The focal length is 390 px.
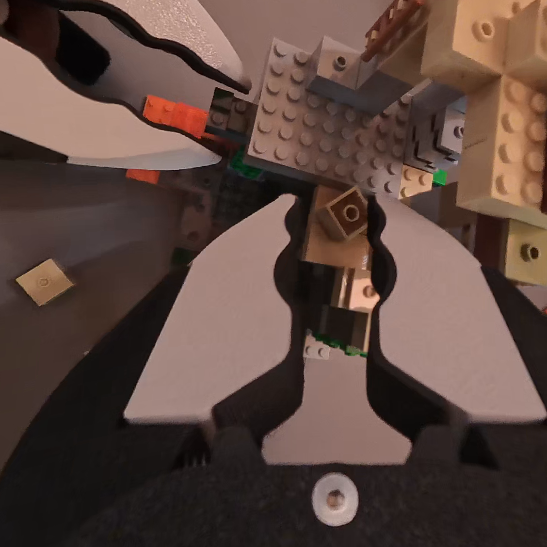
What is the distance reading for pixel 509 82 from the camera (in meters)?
0.085

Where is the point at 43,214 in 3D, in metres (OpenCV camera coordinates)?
(-0.113, -0.033, 0.215)

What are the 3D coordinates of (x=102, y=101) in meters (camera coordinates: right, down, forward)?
(-0.057, -0.060, 0.138)

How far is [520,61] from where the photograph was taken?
7.9 centimetres

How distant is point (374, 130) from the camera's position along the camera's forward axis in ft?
0.501

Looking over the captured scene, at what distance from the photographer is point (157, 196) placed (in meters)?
0.227

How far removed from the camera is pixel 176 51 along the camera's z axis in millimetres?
143

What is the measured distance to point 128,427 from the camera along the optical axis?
7.0cm

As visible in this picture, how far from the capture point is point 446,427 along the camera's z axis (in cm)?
6.1

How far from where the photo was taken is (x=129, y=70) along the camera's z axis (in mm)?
221

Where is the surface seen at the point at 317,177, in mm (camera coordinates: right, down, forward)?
(18, -39, 149)

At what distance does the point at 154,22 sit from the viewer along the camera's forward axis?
0.133 m
